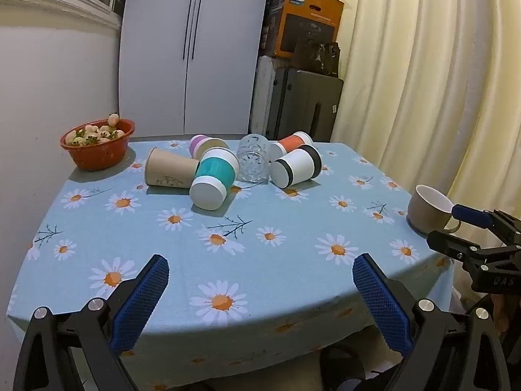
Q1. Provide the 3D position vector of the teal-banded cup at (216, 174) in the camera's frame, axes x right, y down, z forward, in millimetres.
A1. (-69, -27, 345)

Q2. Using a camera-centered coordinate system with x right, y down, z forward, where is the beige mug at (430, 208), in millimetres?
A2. (308, 29, 341)

